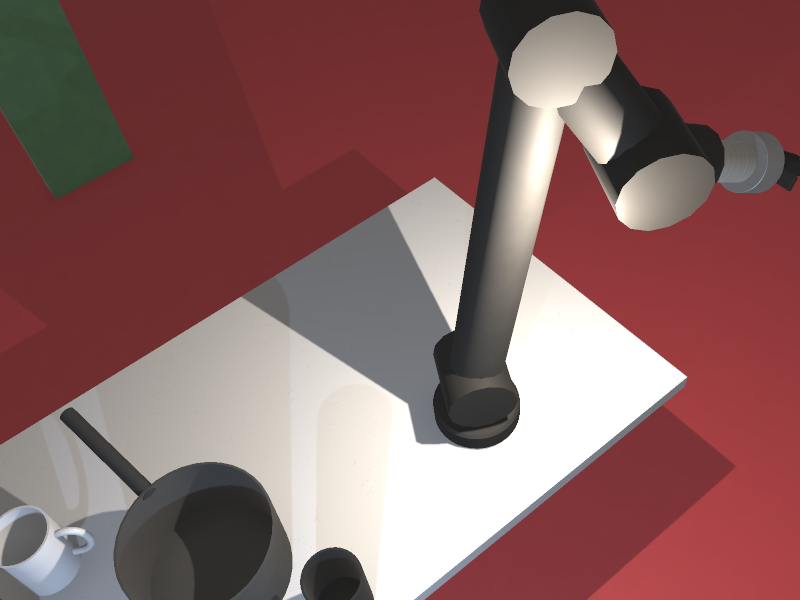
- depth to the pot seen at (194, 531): 1.12 m.
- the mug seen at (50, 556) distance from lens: 1.05 m.
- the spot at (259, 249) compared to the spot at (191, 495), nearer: The spot at (191, 495).
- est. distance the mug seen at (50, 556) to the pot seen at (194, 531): 0.18 m.
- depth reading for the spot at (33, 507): 1.06 m.
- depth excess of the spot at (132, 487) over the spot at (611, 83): 0.34 m.
